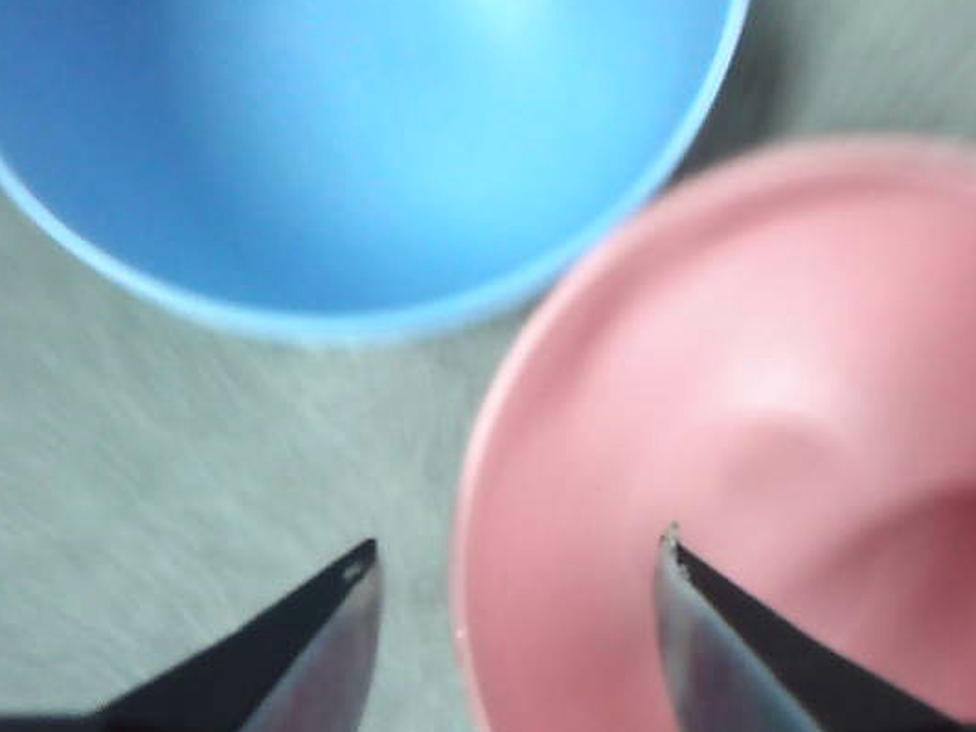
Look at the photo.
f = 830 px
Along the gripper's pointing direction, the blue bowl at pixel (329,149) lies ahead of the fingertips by 9.5cm.
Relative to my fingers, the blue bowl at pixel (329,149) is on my left.
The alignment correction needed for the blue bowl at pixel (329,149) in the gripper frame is 4.6cm left and 5.6cm up.
